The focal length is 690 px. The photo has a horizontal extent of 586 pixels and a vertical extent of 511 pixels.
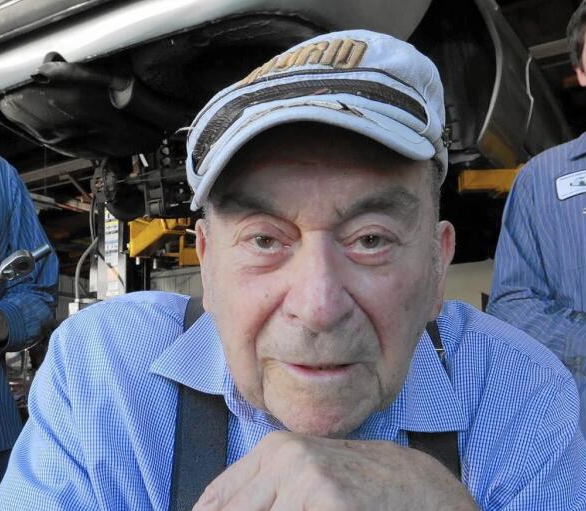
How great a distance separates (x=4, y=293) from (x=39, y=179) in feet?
18.6

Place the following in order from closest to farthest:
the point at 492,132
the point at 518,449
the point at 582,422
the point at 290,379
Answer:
the point at 290,379
the point at 518,449
the point at 582,422
the point at 492,132

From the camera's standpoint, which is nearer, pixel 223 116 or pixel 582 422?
pixel 223 116

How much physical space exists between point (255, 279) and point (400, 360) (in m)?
0.18

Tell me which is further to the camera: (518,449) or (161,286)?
(161,286)

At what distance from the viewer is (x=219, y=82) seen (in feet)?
8.09

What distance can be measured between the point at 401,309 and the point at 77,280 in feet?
6.80

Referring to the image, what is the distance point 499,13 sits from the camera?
10.0ft

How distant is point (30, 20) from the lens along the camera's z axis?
2347 millimetres

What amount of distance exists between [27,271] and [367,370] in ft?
4.04

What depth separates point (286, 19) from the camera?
2.08m

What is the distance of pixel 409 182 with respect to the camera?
78cm

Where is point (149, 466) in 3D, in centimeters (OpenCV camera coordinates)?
(-17, 26, 81)

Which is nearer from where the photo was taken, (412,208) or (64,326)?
(412,208)

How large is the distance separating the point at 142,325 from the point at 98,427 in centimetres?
16

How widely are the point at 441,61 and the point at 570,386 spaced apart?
7.30ft

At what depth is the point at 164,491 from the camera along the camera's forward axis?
0.80 m

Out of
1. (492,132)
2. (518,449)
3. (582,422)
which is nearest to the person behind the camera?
(518,449)

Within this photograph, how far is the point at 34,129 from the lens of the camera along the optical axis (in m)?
2.66

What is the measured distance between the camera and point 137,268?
3096mm

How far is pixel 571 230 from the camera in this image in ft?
5.70

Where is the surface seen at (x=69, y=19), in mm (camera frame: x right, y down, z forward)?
(-723, -749, 2329)

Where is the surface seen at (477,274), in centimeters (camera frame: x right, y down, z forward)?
(110, 13, 421)
